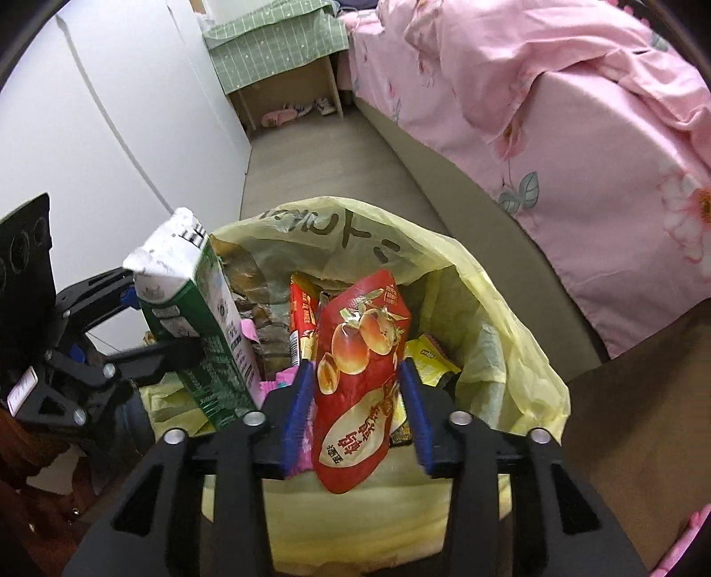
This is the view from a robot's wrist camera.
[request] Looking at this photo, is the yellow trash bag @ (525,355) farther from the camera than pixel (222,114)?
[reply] No.
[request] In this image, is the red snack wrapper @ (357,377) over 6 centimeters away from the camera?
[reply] Yes.
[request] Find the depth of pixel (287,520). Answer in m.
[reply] 0.089 meters.
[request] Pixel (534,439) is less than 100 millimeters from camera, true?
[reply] Yes.
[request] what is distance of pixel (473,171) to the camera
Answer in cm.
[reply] 46.5 centimeters.
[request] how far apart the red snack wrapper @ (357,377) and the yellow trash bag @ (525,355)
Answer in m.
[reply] 0.082 meters.
